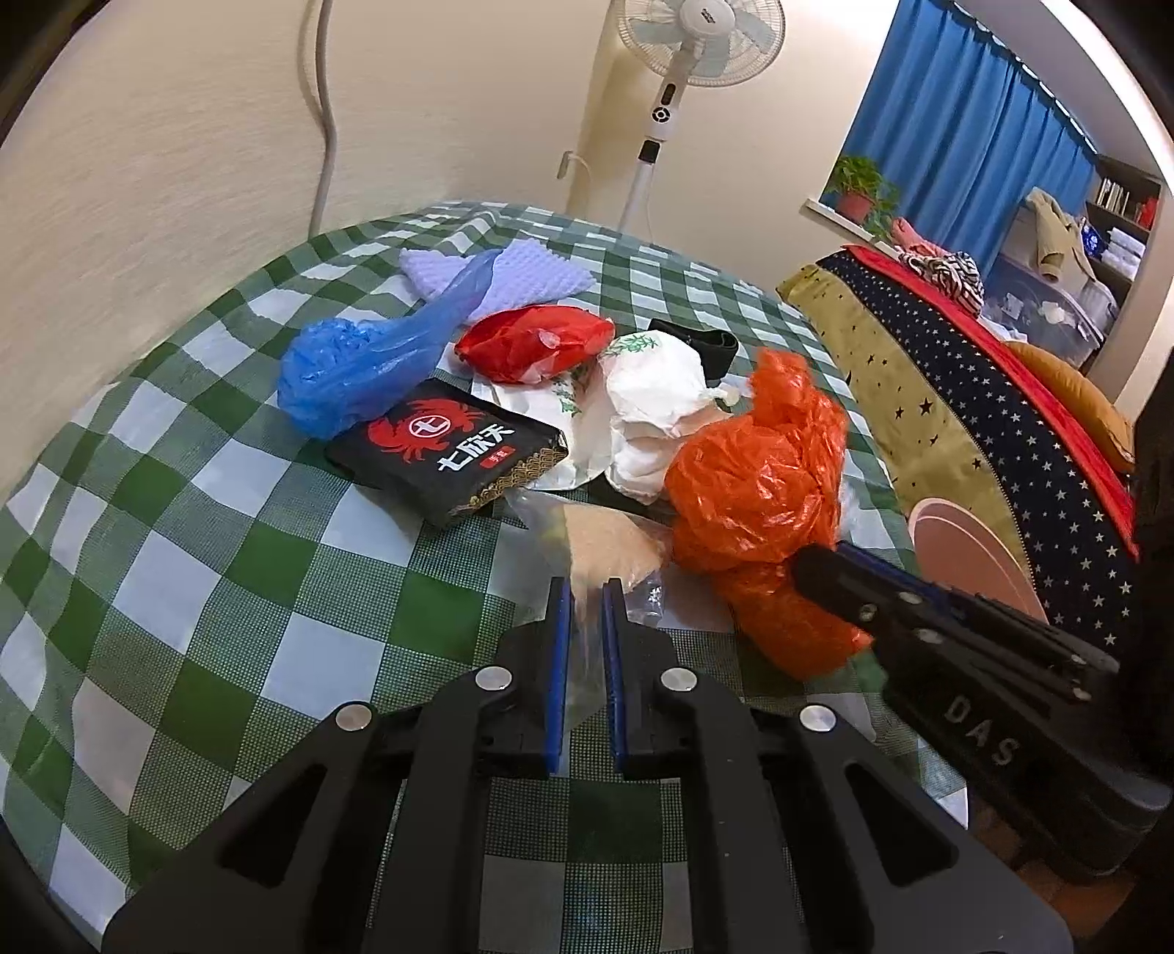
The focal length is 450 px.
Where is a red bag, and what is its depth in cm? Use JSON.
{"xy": [527, 346], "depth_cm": 19.9}
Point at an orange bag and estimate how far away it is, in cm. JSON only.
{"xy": [752, 485], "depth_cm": 14.2}
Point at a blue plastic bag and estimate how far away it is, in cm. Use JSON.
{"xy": [344, 372], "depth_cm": 14.5}
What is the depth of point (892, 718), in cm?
13.9
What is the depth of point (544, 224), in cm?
45.4
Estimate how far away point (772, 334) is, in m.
0.397
